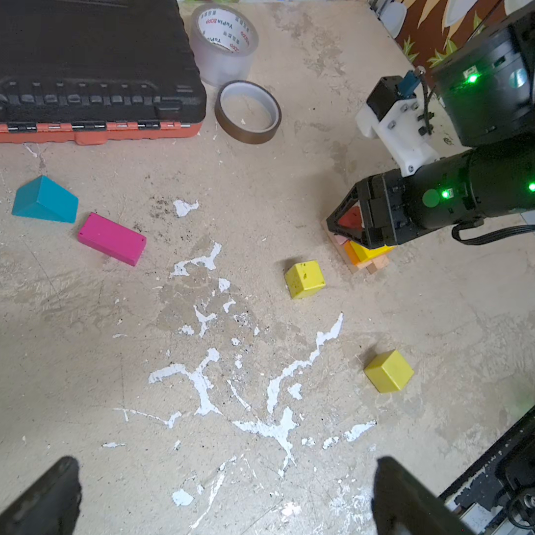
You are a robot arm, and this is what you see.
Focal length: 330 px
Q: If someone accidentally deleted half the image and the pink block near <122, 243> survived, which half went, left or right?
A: right
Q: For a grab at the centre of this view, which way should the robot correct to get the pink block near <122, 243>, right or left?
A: left
